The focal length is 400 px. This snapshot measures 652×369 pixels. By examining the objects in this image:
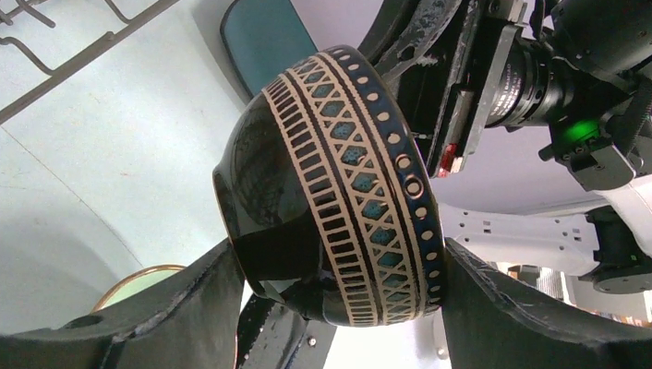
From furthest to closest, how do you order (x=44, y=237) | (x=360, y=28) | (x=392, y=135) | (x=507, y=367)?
(x=360, y=28), (x=44, y=237), (x=392, y=135), (x=507, y=367)

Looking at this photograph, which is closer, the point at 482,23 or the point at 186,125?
the point at 482,23

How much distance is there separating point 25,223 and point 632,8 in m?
0.377

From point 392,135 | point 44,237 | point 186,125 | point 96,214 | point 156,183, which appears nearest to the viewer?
point 392,135

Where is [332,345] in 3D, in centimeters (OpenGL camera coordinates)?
(1.0, -21.5, -52.3)

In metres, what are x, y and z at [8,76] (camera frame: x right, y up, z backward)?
(-0.212, 0.072, -0.279)

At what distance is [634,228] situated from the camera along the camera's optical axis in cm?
35.4

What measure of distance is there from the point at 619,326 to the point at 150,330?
0.256ft

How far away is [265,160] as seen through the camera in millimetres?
123

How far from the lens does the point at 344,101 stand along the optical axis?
116 mm

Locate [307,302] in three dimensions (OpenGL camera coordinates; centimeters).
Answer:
(-0.6, -3.8, -12.6)

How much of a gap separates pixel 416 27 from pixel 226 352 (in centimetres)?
16.3

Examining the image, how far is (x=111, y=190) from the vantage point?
0.320 meters

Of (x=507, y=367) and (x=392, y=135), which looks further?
(x=392, y=135)

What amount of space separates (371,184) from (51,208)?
0.268 metres

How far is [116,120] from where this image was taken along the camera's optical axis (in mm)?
336

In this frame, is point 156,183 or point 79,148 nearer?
point 79,148

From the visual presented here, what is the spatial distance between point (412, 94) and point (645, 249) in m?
0.351

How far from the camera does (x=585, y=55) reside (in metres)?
0.212

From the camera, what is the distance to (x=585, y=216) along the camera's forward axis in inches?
17.70

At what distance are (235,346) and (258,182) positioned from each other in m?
0.049

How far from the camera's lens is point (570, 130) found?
0.260 m

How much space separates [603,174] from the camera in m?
0.261
